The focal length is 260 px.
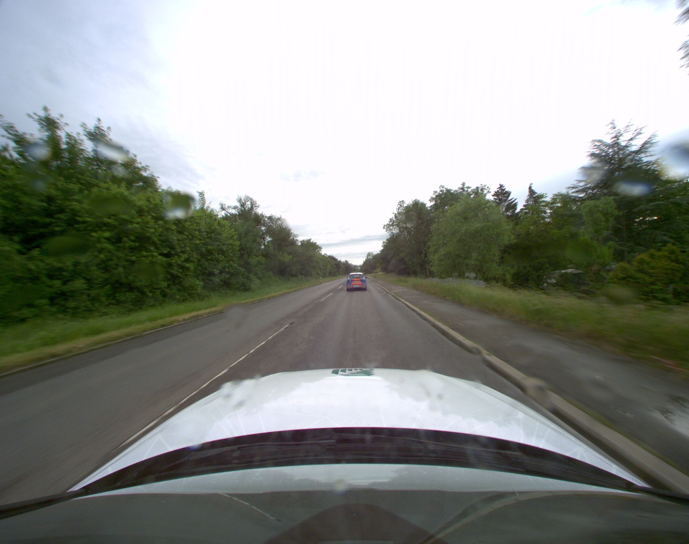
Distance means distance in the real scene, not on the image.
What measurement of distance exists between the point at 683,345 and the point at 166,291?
1757 centimetres

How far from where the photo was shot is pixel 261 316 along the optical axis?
9.90 m

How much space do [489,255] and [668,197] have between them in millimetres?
14669

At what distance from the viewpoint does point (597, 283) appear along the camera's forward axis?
677 inches

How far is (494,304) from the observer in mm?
8569

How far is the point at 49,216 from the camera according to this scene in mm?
12101

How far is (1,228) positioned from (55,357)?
11926 millimetres

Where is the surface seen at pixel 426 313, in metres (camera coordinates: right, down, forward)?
(2.60, 1.42, 8.73)

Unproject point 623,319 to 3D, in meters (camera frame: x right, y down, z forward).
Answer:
(4.25, 0.76, 3.99)

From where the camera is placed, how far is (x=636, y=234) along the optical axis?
20.7 metres

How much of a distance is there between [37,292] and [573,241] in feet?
107

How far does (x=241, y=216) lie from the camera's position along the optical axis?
2798 cm

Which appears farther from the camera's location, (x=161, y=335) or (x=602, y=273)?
(x=602, y=273)

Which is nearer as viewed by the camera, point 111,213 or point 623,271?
point 111,213

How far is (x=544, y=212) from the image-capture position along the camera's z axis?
2534 cm

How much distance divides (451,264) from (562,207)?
52.9 ft

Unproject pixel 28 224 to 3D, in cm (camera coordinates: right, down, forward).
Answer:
(-1438, -205, 1156)

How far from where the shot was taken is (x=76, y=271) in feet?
32.6

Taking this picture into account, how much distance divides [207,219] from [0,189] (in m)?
8.81

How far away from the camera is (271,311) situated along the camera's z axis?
10902 mm

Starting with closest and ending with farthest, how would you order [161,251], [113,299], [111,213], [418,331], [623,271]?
[418,331]
[113,299]
[111,213]
[161,251]
[623,271]

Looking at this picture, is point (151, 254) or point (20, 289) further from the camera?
point (151, 254)

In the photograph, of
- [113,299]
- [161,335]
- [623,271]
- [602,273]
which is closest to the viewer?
[161,335]
